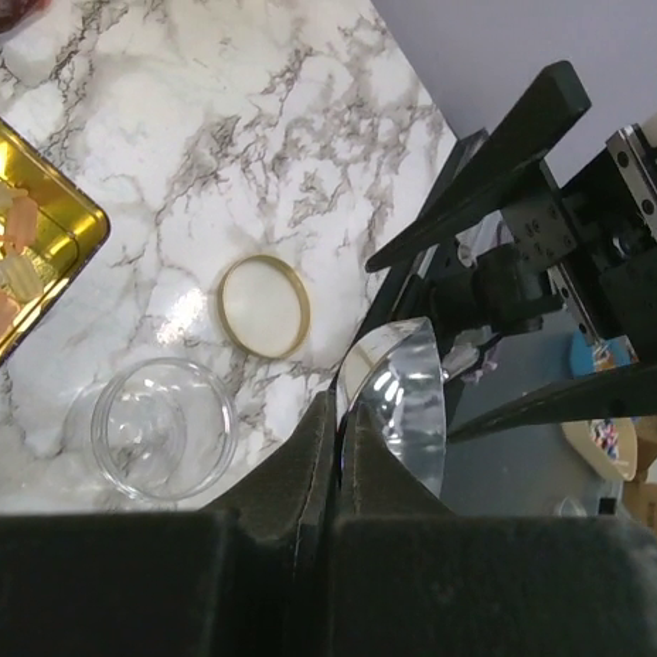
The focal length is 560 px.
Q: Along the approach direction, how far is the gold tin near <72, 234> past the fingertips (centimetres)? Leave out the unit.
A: 18.1
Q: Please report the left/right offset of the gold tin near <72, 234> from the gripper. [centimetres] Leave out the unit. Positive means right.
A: -17.5
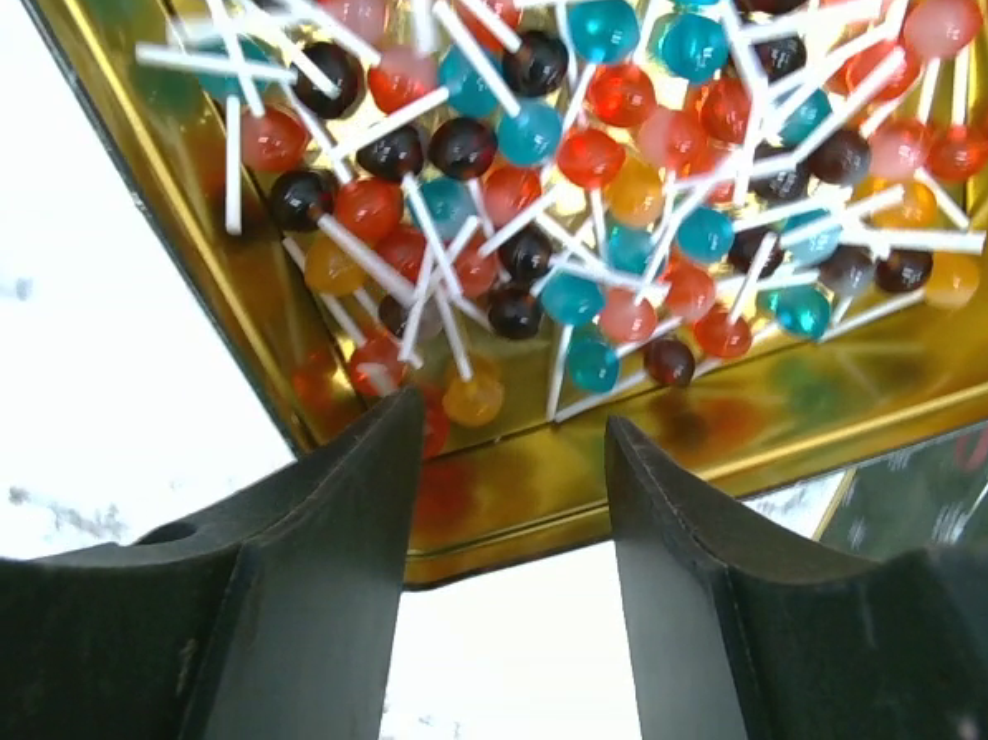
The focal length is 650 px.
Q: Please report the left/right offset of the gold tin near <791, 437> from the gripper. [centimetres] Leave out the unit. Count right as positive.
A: 7.0
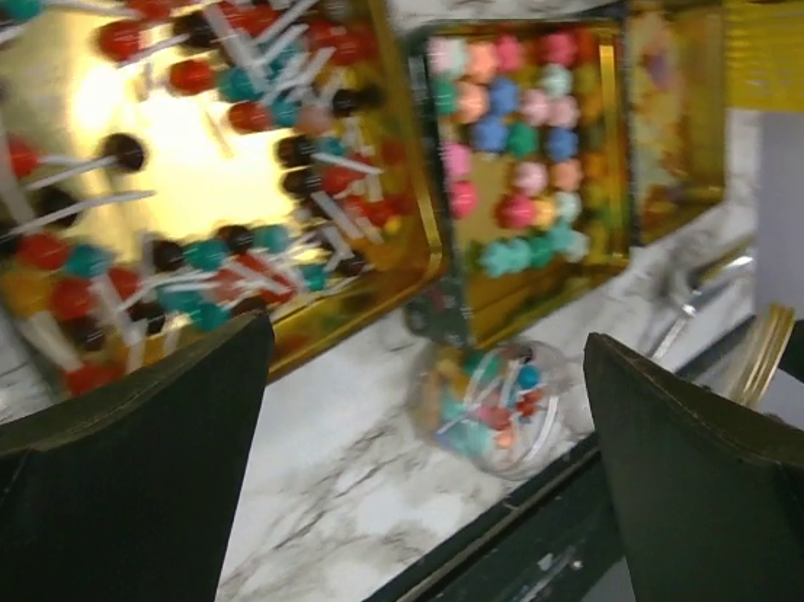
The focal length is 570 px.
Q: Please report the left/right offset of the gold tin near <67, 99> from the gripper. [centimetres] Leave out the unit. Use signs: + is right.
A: -13.2
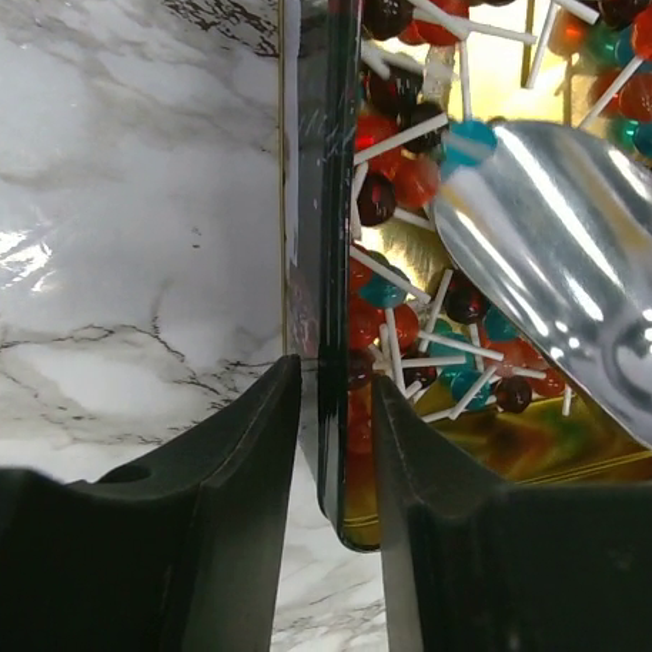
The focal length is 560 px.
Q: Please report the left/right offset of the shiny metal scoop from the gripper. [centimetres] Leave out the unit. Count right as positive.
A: 7.3
